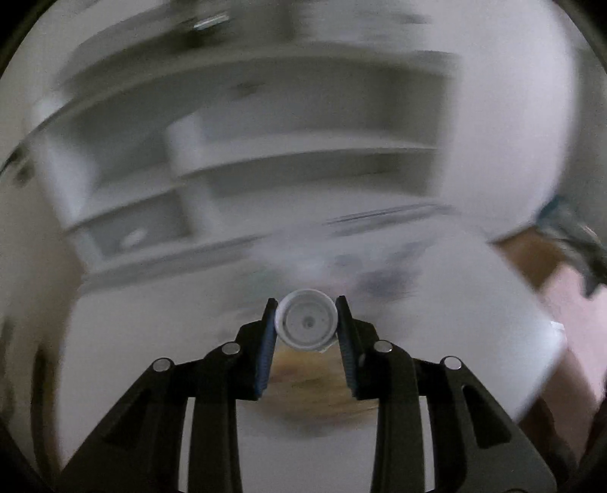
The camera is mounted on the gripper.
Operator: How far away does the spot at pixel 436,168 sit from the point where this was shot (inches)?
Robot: 18 inches or so.
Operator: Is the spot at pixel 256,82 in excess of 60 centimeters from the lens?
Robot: No
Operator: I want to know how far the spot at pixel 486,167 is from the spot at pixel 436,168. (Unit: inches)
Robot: Somewhere around 20 inches.
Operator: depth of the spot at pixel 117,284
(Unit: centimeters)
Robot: Approximately 32 centimeters.
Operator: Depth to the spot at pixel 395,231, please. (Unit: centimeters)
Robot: It's about 41 centimeters away.
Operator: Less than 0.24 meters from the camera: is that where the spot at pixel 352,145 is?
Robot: No
